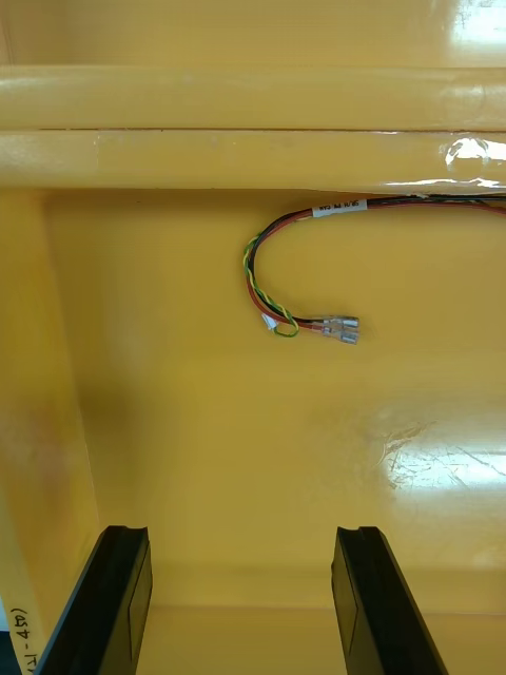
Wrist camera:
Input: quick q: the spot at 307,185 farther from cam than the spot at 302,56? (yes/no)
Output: no
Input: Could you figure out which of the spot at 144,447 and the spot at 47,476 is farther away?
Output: the spot at 144,447
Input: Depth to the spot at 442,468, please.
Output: 9.2 inches
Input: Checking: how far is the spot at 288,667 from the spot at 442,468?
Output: 6.2 inches
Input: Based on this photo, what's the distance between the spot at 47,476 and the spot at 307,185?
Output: 7.0 inches
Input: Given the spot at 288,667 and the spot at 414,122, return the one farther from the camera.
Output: the spot at 288,667
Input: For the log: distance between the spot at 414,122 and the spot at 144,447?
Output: 7.8 inches
